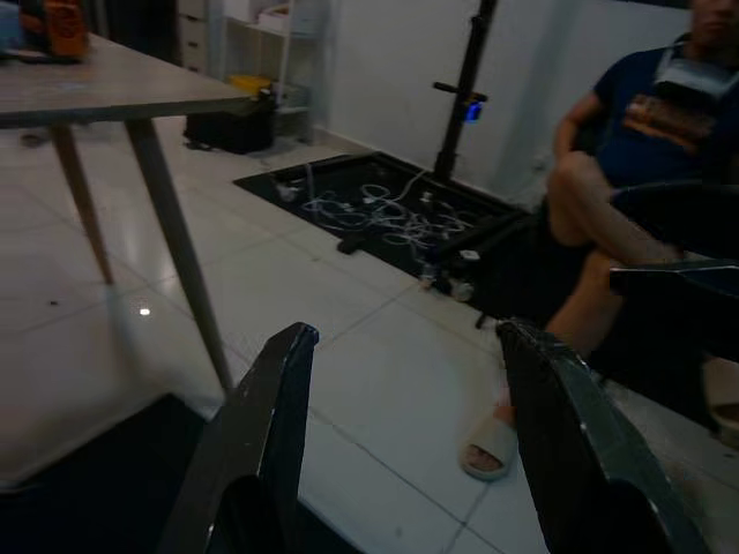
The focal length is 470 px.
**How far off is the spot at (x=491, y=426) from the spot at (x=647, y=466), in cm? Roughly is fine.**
Around 106 centimeters.

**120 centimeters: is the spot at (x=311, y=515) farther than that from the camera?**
No

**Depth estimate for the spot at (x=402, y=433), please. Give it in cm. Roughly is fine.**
About 105 centimeters.

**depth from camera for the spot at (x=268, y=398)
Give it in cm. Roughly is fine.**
Maybe 8 centimeters.

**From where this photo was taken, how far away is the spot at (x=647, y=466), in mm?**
The spot at (x=647, y=466) sits about 67 millimeters away.

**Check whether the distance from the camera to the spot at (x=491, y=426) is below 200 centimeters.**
Yes

